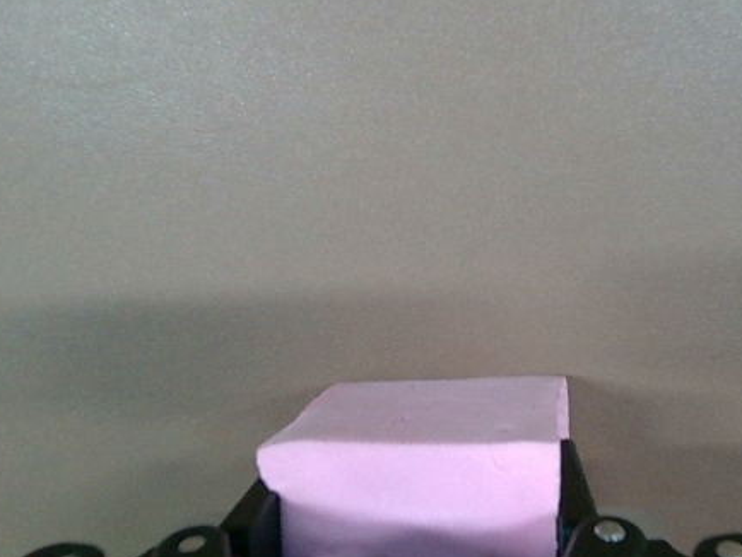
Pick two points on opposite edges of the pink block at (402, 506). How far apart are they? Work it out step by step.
Real size ≈ 5.1 cm
Edge pixels: (284, 506), (556, 506)
Size in the image = 556 - 284 = 272 px
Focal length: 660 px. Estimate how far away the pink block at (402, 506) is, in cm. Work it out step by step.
Distance = focal length * real size / size in the image = 660 * 5.1 / 272 = 12.4 cm
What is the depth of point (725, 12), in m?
0.17
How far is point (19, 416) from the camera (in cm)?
20.1
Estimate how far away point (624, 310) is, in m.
0.18
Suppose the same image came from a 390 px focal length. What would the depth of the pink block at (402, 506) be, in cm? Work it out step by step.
Distance = focal length * real size / size in the image = 390 * 5.1 / 272 = 7.3 cm
